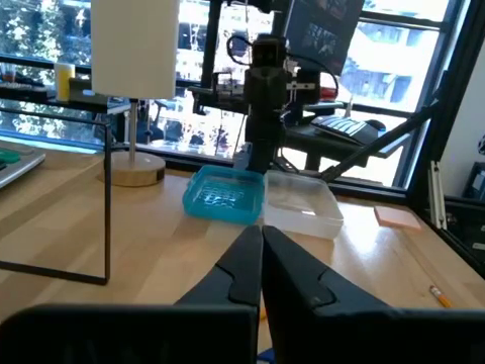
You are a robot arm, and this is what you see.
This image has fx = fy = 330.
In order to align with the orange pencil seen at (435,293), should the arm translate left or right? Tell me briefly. Right, no doubt.
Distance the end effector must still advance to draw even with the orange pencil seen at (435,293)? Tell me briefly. 25.4 cm.
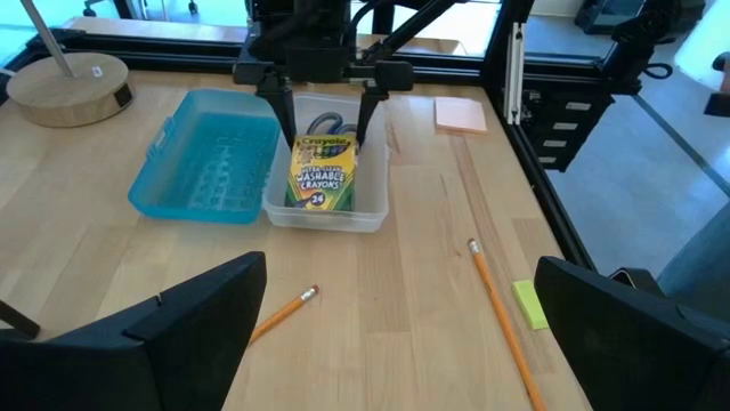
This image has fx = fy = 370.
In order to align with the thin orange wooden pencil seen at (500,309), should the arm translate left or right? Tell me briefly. Right, no doubt.
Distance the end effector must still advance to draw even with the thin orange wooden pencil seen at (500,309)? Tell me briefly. 20.7 cm.
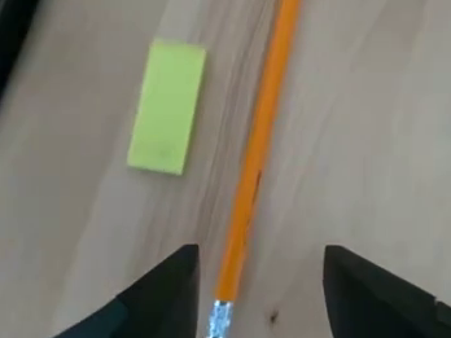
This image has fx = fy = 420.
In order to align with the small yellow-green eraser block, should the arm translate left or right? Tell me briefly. Left, no doubt.
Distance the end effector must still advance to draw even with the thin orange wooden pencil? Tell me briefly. 5.8 cm.
